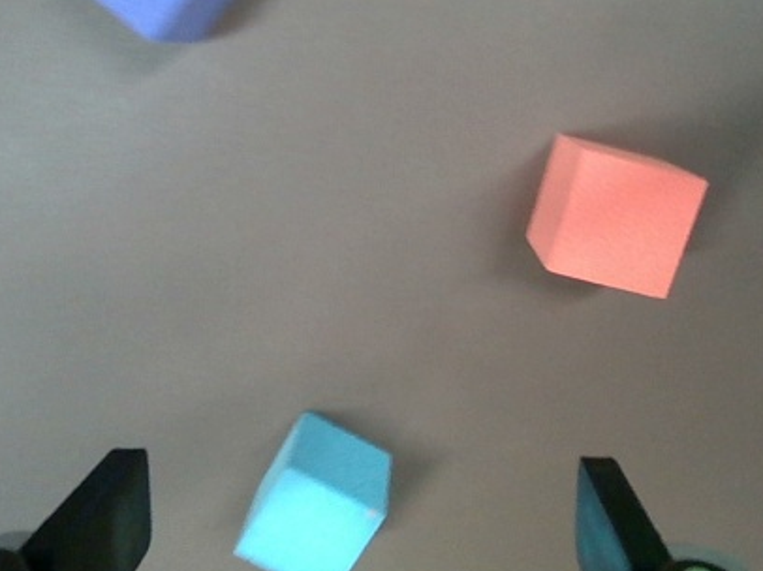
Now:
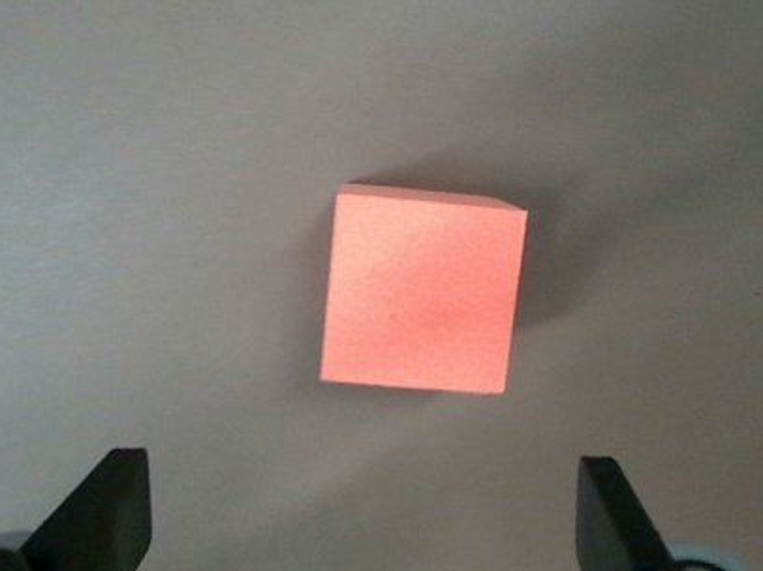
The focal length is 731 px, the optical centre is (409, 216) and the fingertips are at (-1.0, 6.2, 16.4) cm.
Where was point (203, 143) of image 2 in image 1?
[461, 88]
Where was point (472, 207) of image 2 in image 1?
[666, 170]
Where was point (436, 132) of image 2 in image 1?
[634, 107]
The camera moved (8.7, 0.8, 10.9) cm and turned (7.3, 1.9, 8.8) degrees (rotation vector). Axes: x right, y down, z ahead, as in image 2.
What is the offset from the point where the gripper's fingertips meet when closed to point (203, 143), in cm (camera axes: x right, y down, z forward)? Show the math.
Same point in image 1: (461, 88)
Lens distortion: small
Without the rotation = (461, 88) rotated by (-7.3, -1.9, -8.8) degrees = (423, 178)
Disparity in x = 423 - 203 = 220 px
Pixels from centre = 423 - 409 = 14 px
Depth = (focal length × move right - pixels from centre × move ahead) / disparity = (731 × 8.7 - 14 × 10.9) / 220 = (6359.7 - 152.6) / 220 = 6207.1 / 220 = 28.2 cm
Right of the camera = (x - centre x) × depth / focal length = (203 - 409) × 28.2 / 731 = -7.9 cm
Down from the camera = (y - centre y) × depth / focal length = (143 - 216) × 28.2 / 731 = -2.8 cm
Offset = (right, down, depth) - fingertips = (-7.9, -2.8, 28.2) - (-1.0, 6.2, 16.4) = (-6.9, -9.0, 11.8) cm
Is that point where the fingertips would close? no
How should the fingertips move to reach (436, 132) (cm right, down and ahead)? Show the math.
Same point in image 1: (634, 107)
Lens distortion: small
Without the rotation = (634, 107) rotated by (-7.3, -1.9, -8.8) degrees = (593, 171)
Disparity in x = 593 - 436 = 157 px
Pixels from centre = 593 - 409 = 184 px
Depth = (focal length × move right - pixels from centre × move ahead) / disparity = (731 × 8.7 - 184 × 10.9) / 157 = (6359.7 - 2005.6) / 157 = 4354.1 / 157 = 27.7 cm
Right of the camera = (x - centre x) × depth / focal length = (436 - 409) × 27.7 / 731 = 1.0 cm
Down from the camera = (y - centre y) × depth / focal length = (132 - 216) × 27.7 / 731 = -3.2 cm
Offset = (right, down, depth) - fingertips = (1.0, -3.2, 27.7) - (-1.0, 6.2, 16.4) = (2.0, -9.4, 11.3) cm
Is that point where the fingertips would close? no
